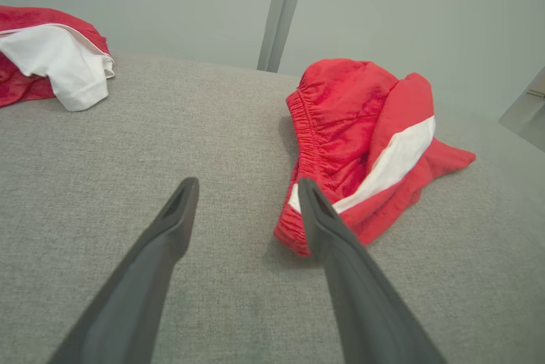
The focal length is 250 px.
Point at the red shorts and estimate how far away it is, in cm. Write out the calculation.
Location: (357, 149)
Edge pixels: (296, 88), (398, 217)
Span in the image = sqrt((398 - 296)**2 + (217 - 88)**2) = 164 px
Actual span ~ 14.9 cm
Depth = focal length * actual span / span in the image = 250 * 14.9 / 164 = 22.7 cm
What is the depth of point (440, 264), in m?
0.193
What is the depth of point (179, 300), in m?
0.144
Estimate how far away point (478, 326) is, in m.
0.168
